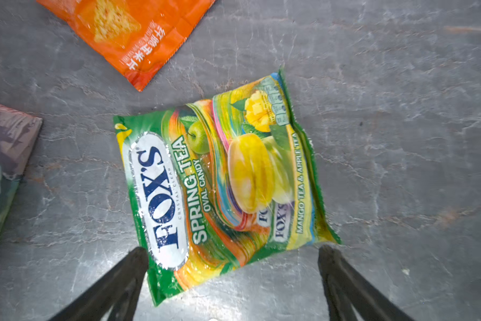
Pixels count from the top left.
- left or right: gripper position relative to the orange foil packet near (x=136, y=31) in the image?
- right
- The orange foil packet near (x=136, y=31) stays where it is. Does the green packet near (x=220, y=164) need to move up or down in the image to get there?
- up
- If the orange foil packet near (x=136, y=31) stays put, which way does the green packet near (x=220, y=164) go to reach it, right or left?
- left
